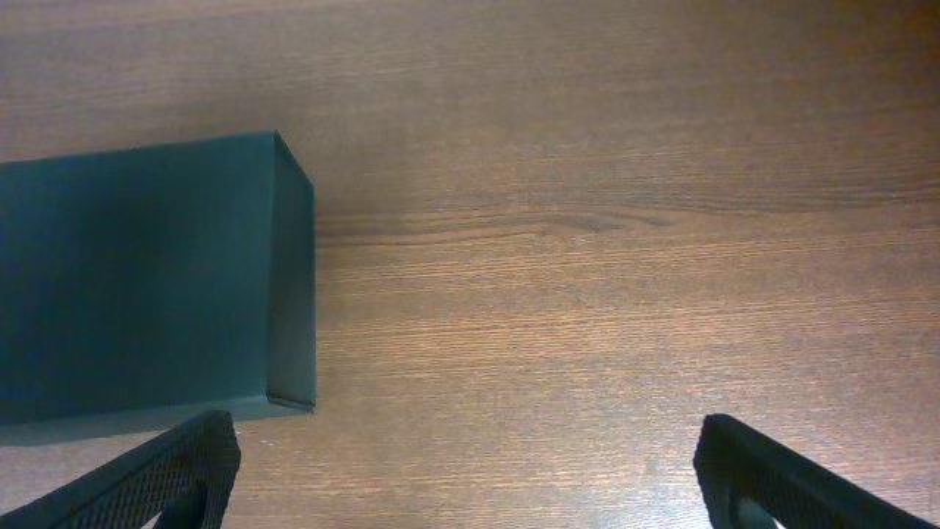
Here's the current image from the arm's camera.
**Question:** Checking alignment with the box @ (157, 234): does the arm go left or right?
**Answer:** left

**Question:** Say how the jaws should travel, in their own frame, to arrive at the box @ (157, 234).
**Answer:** 7.8 inches to the left / 1.5 inches down / 8.2 inches forward

